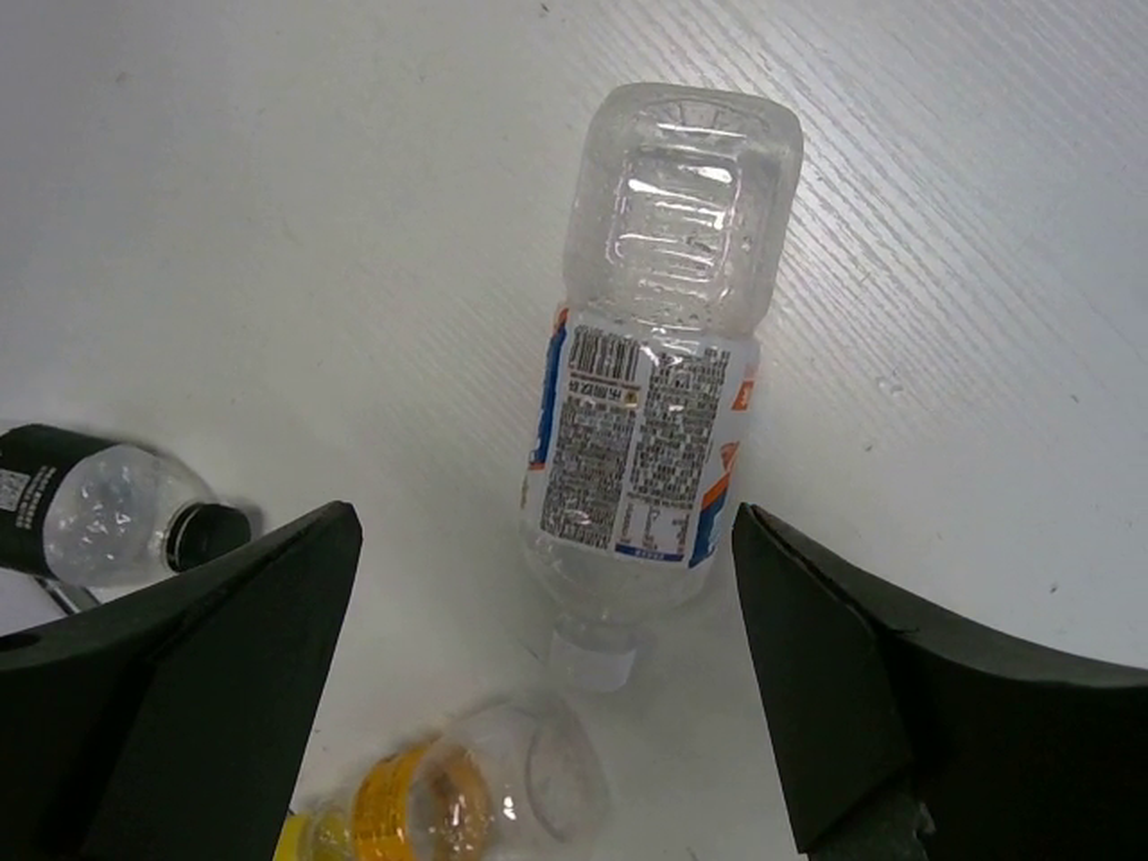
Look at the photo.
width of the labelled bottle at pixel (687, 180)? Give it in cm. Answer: about 6.2 cm
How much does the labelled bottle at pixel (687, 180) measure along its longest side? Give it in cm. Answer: about 19.5 cm
